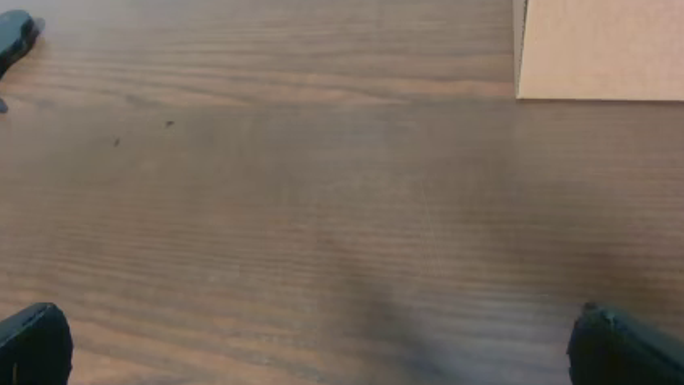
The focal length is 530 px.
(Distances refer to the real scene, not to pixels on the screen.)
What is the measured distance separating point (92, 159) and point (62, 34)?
189mm

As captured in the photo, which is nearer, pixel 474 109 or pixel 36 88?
pixel 474 109

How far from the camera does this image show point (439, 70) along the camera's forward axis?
343mm

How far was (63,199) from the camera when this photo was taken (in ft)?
1.052

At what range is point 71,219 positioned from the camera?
0.309 meters

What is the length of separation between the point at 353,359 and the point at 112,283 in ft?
0.445

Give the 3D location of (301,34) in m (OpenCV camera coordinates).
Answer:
(-0.031, -0.121, 0.394)

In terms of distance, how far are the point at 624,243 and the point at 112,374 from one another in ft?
0.799

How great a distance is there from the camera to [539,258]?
0.821ft

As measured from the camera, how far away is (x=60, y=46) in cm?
44.1

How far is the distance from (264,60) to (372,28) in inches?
3.31

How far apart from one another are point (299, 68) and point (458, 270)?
188 millimetres

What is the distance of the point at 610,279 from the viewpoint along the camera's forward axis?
0.239 metres

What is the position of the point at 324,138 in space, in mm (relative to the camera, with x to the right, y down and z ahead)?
(-11, -33, 319)

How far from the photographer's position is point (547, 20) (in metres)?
0.264

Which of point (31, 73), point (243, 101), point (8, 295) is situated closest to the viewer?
point (8, 295)

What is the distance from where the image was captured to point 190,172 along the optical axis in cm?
31.8

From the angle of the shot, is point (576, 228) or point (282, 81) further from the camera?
point (282, 81)

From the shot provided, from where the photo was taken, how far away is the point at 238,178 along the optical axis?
1.015 feet

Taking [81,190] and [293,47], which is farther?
[293,47]

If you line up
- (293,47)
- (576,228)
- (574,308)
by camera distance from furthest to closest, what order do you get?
(293,47) → (576,228) → (574,308)

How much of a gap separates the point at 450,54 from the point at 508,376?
212 millimetres

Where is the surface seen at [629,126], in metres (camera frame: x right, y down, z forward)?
(0.156, -0.036, 0.290)
